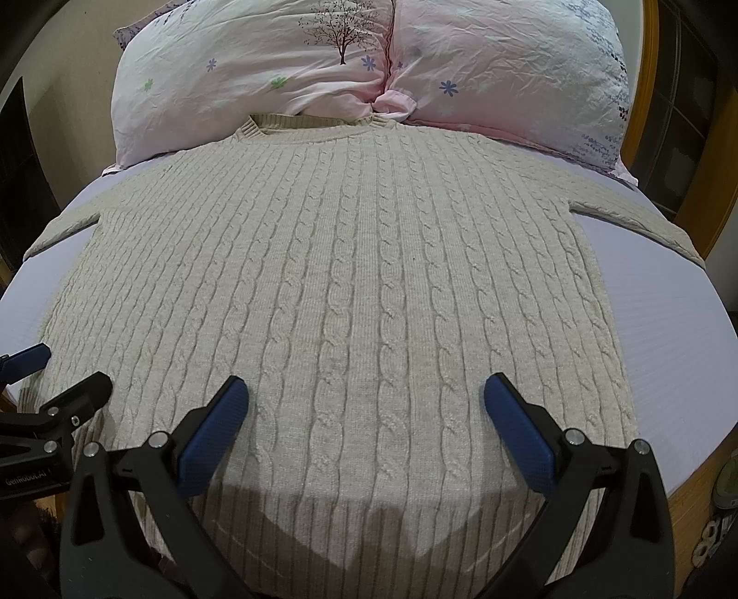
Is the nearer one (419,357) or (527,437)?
(527,437)

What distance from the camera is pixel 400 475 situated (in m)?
0.102

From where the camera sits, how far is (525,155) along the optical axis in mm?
326

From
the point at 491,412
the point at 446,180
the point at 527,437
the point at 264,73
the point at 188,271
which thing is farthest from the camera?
the point at 264,73

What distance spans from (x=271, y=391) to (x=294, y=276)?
74 mm

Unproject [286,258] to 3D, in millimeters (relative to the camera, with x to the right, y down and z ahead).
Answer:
(-54, -27, 182)

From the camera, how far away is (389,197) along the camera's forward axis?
0.744 feet

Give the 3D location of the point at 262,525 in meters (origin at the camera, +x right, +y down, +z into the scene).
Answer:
(-0.045, 0.096, 0.085)

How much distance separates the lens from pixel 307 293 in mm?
162

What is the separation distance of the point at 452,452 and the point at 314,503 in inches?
2.48

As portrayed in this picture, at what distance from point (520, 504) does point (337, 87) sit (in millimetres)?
492

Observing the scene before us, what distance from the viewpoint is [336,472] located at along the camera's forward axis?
0.103m

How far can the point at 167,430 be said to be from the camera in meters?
0.105

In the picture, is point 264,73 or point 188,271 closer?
point 188,271

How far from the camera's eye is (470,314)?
0.503ft

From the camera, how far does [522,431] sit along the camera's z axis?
0.274ft

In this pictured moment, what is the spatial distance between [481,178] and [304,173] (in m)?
0.179

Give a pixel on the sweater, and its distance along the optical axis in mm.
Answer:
(360, 286), 166 mm
